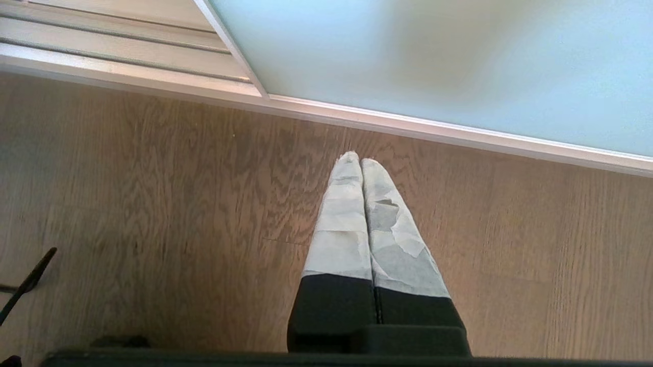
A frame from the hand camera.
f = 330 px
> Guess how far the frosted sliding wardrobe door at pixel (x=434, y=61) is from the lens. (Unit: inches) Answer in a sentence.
It's 12.7 inches away.
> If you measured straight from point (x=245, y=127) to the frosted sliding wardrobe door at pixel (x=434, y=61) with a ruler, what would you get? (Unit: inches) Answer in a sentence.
It comes to 15.3 inches.
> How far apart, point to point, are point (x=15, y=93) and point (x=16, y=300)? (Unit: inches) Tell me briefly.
About 15.0 inches, straight-line.
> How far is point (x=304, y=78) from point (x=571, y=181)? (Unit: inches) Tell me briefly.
Around 21.5 inches, point to point.
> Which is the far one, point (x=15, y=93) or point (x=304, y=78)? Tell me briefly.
Probably point (x=15, y=93).
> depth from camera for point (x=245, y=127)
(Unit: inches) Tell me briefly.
Roughly 24.0 inches from the viewpoint.
